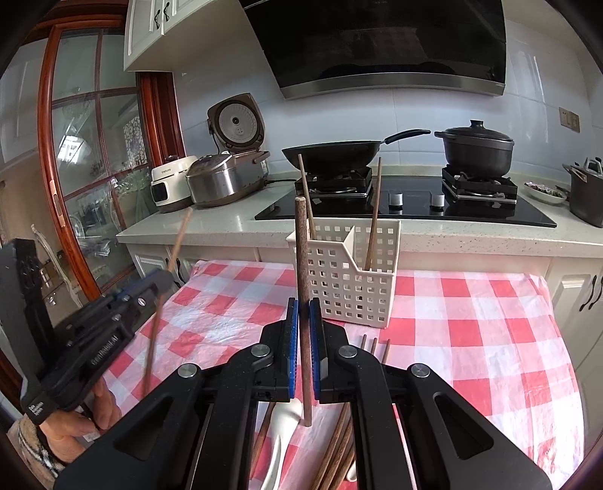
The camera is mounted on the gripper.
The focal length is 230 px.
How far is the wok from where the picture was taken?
I'd say 56.5 cm.
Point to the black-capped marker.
I can't tell, because I don't see any black-capped marker.
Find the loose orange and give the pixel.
I can't spot any loose orange.
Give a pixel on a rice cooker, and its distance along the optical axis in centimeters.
column 226, row 173, 76.2 cm
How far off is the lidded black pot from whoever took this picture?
Close to 43.3 cm.
